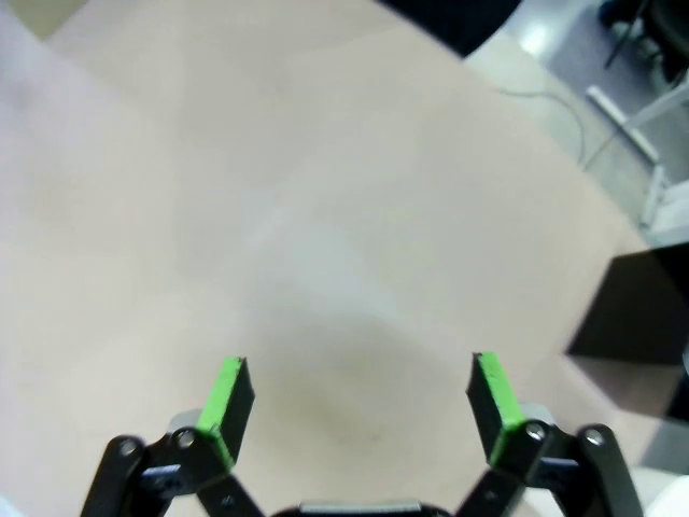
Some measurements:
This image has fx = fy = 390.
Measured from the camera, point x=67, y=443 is 0.25 m away.
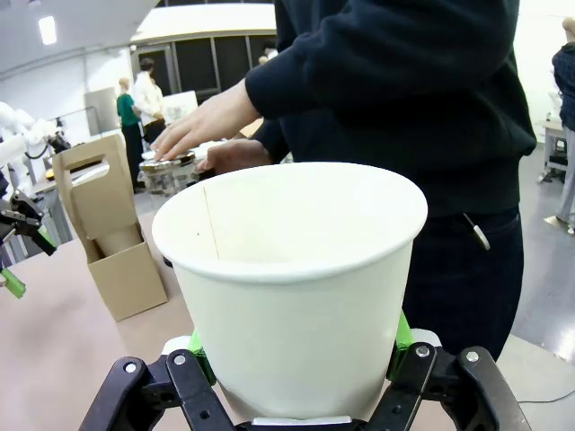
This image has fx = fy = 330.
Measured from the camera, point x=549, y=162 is 2.94 m away.
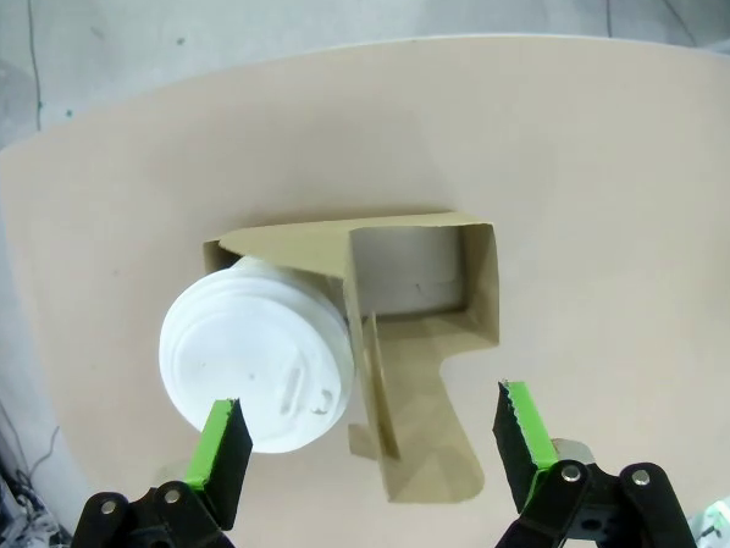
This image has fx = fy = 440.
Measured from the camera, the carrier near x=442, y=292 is 0.36 m away.
